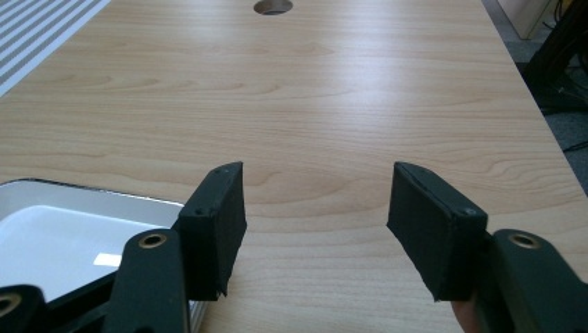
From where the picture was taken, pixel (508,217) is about 183 millimeters away.
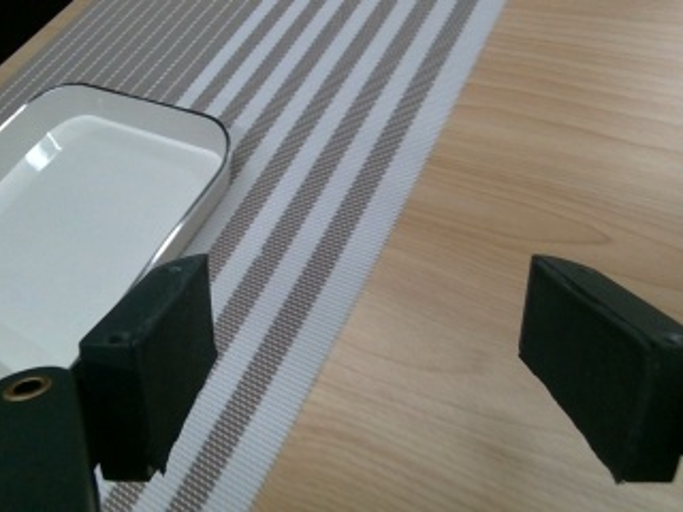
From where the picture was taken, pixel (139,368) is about 61 millimeters away.
